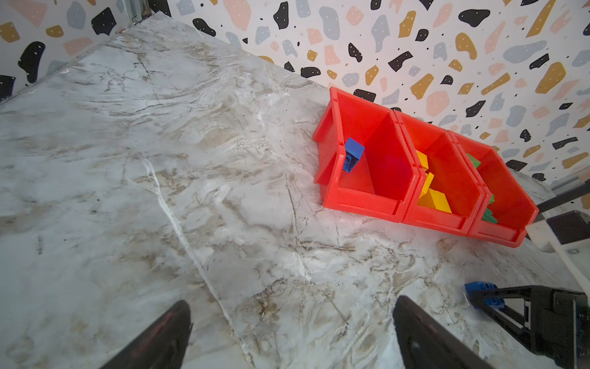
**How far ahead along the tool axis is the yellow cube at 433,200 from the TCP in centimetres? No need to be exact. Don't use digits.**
Twenty-three centimetres

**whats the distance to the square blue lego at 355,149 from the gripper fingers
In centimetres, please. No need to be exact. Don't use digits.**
Twenty-nine centimetres

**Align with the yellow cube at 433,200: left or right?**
Right

